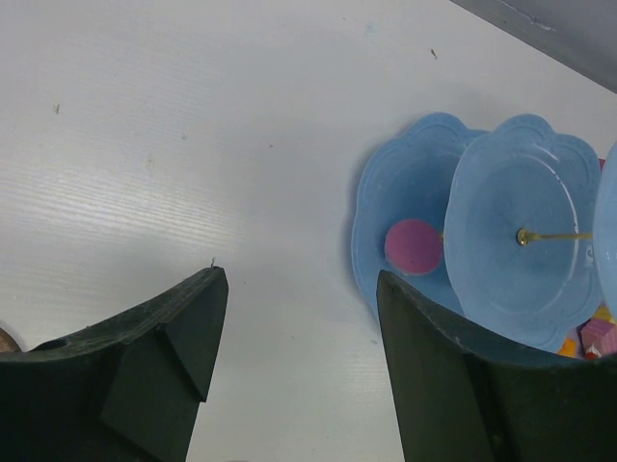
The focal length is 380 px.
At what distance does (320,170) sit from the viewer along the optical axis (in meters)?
0.36

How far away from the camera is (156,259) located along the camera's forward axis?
0.30 meters

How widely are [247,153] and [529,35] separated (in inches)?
16.59

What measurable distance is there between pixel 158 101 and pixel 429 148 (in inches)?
10.56

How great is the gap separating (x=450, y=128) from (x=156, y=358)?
0.40m

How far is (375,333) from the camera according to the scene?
0.39m

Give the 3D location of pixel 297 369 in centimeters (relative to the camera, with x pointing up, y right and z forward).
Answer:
(-12.7, -1.4, 35.4)

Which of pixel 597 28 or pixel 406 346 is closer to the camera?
pixel 406 346

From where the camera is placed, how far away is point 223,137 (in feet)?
1.07

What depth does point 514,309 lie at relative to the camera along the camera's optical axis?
0.33 m

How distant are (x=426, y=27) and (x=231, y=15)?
0.720 ft

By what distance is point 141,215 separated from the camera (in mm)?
300

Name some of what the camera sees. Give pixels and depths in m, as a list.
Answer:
- stand (482, 231): 0.307 m

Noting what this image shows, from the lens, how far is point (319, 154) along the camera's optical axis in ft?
1.19

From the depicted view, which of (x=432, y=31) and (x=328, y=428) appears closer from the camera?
(x=328, y=428)

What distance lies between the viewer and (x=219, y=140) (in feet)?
1.07

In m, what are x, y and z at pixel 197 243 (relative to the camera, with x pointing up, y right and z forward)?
(-0.008, -0.097, 0.318)
